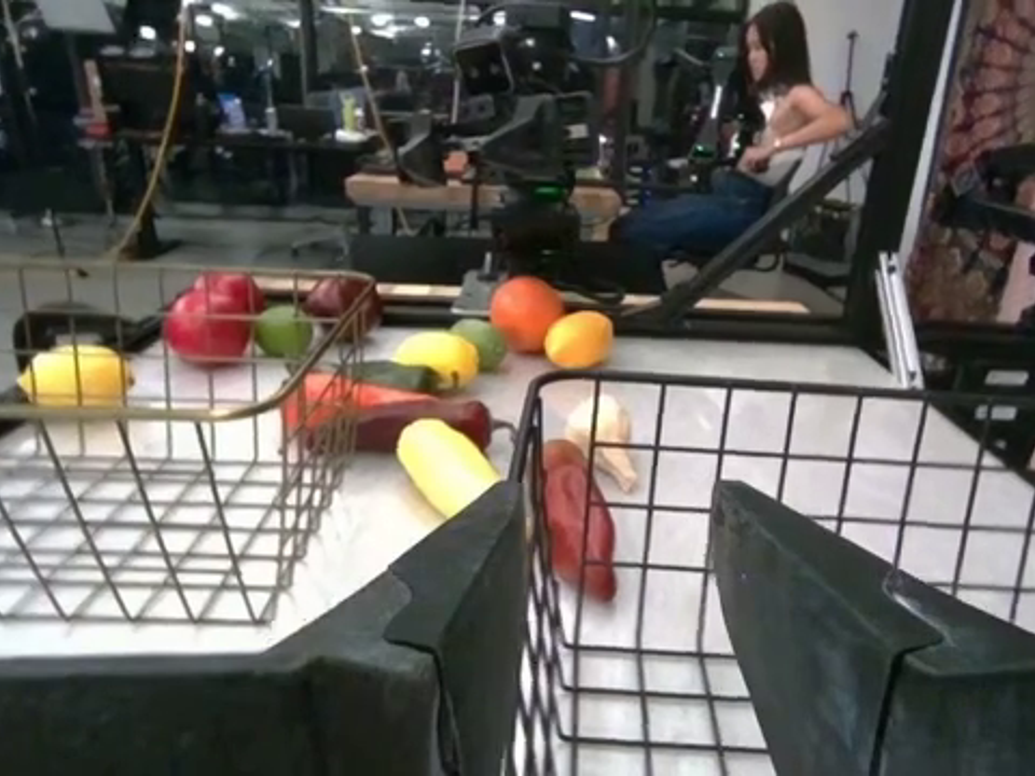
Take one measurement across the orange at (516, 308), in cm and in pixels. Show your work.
Physical size ≈ 6.1 cm
Edges: (495, 296), (548, 327)
Size in pixels = √((548 - 495)² + (327 - 296)²) = 61 px
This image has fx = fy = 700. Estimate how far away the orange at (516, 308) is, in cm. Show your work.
Distance from the camera = focal length × physical size / size in pixels = 700 × 6.1 / 61 = 70.0 cm
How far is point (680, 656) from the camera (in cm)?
32.3
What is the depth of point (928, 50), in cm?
68.3
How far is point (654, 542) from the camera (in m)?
0.407
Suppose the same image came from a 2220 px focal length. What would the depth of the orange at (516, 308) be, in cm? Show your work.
Distance from the camera = focal length × physical size / size in pixels = 2220 × 6.1 / 61 = 222.0 cm
